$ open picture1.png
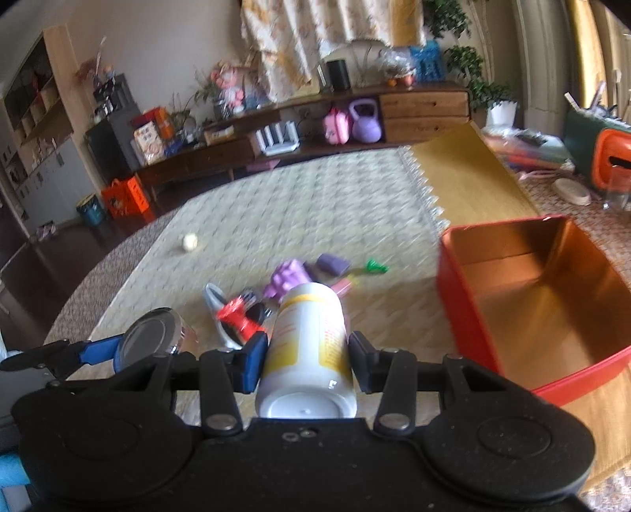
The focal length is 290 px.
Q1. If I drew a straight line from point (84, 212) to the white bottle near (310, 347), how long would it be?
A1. 3.22 m

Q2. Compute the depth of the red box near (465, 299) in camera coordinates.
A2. 0.21 m

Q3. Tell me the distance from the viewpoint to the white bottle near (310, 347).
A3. 0.11 m

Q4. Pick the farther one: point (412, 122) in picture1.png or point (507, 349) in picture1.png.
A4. point (412, 122) in picture1.png

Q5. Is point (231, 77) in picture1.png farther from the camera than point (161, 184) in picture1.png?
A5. nope

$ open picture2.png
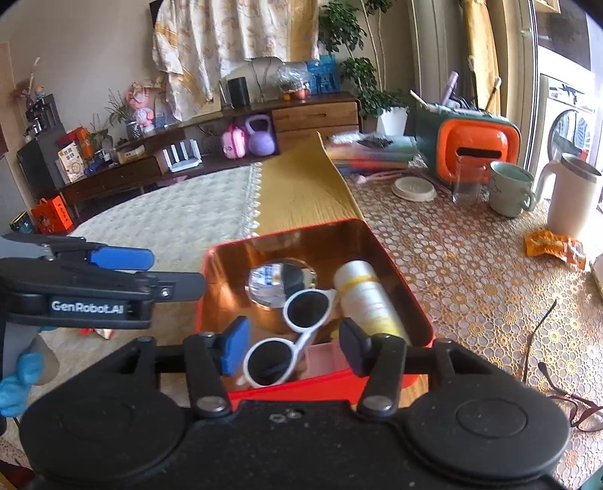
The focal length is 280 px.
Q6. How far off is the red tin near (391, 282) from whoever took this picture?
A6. 0.25 m

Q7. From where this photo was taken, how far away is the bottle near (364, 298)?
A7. 0.23 m

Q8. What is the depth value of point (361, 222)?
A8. 0.31 m

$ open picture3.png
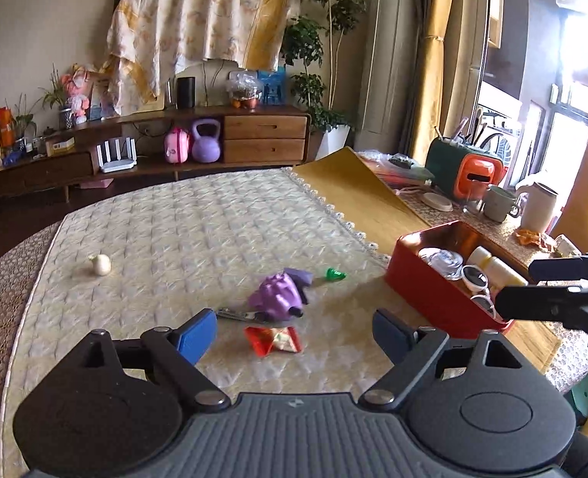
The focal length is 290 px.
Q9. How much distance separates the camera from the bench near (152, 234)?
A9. 0.43 m

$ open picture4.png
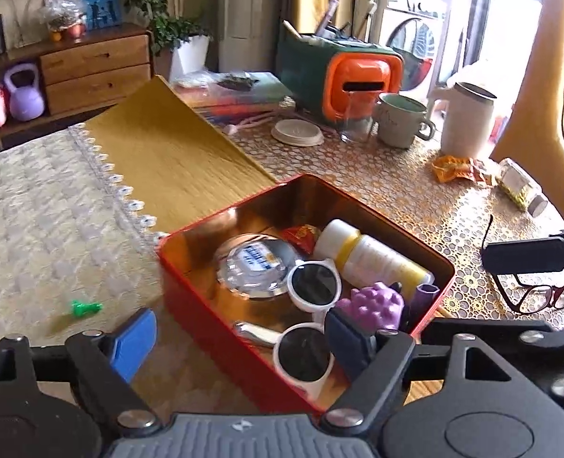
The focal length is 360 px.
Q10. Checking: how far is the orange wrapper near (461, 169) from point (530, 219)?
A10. 0.15 m

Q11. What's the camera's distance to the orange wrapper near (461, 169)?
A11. 0.51 m

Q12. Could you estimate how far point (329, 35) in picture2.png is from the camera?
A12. 1.27 m

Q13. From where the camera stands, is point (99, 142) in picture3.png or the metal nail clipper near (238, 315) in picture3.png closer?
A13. the metal nail clipper near (238, 315) in picture3.png

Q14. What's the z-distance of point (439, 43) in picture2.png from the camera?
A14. 1.06 m

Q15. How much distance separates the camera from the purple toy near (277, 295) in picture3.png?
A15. 0.28 m

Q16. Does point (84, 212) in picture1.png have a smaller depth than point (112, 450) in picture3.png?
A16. nope

